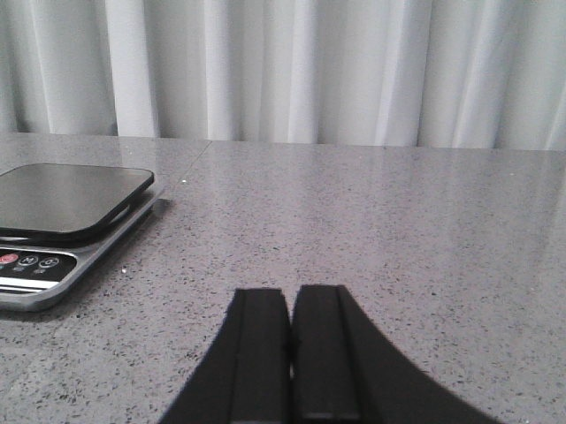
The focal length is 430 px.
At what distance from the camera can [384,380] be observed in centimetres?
6.9

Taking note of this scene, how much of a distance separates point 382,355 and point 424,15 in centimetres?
65.2

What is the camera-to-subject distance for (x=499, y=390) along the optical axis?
0.226m

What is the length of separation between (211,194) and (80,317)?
22.1 centimetres

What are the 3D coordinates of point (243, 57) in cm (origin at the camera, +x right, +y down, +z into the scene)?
(-5.6, -22.3, 67.6)

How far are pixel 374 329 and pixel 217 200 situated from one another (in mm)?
382

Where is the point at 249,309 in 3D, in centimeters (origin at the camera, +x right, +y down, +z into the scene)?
(-0.7, 2.3, 9.5)

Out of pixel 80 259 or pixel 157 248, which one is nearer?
pixel 80 259

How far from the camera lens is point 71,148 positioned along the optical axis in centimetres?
63.2

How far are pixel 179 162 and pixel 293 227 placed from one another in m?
0.248

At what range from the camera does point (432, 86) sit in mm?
680

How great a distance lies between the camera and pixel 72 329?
0.861 feet

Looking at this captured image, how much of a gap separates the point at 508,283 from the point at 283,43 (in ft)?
1.578

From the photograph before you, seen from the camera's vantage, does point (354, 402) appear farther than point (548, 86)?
No

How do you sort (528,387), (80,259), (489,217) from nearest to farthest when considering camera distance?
(528,387)
(80,259)
(489,217)

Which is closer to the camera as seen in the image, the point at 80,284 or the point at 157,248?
the point at 80,284

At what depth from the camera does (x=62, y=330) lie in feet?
0.857

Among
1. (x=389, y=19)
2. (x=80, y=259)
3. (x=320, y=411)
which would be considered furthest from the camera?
(x=389, y=19)

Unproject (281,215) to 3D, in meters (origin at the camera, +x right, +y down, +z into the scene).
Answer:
(0.001, 0.013, 0.428)

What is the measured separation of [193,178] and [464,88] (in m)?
0.436

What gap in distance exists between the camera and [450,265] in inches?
13.58

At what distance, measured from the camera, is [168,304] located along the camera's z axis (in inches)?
11.32

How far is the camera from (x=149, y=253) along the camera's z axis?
350mm
